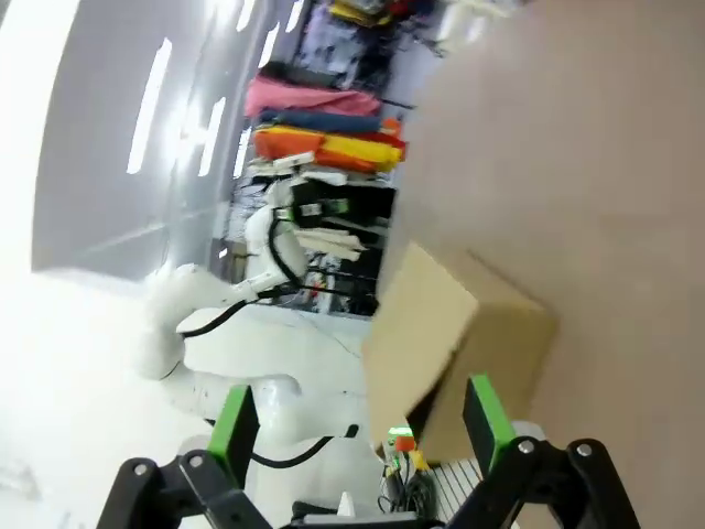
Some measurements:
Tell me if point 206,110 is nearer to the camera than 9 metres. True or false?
true
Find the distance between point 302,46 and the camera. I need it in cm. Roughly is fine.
609 centimetres
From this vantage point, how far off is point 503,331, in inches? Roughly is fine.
13 inches
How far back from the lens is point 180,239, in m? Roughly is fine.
4.62 metres
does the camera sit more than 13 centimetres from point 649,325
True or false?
true
